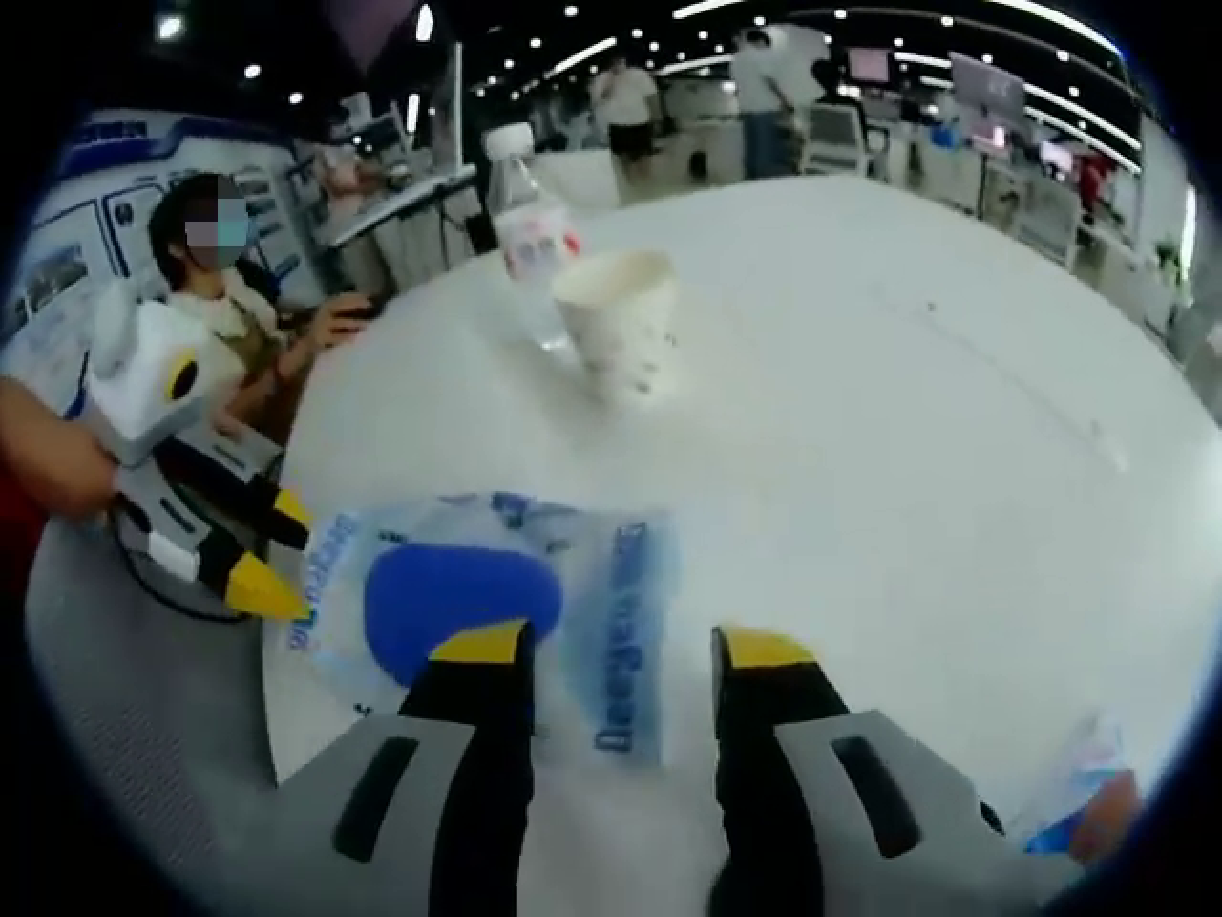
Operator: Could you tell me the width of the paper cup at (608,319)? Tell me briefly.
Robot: 5.5 cm
